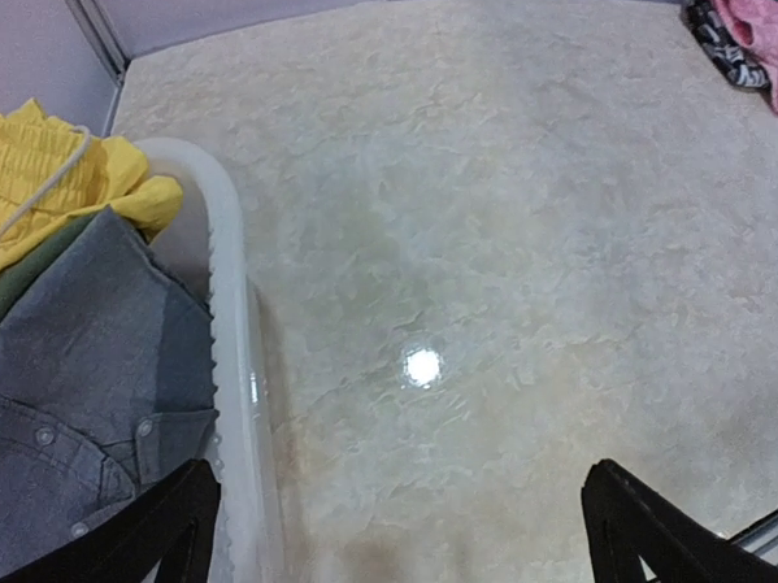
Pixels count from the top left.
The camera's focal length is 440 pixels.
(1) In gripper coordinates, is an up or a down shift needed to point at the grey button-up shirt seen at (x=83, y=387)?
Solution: down
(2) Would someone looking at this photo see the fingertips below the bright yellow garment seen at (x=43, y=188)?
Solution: yes
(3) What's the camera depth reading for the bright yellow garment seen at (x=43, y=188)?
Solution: 18.8 cm
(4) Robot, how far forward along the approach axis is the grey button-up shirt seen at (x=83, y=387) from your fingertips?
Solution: 10.6 cm
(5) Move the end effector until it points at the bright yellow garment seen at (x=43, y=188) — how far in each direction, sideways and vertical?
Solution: left by 19.7 cm and up by 4.6 cm
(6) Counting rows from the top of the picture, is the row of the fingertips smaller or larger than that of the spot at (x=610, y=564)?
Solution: smaller
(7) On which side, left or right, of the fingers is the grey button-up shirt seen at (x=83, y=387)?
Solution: left
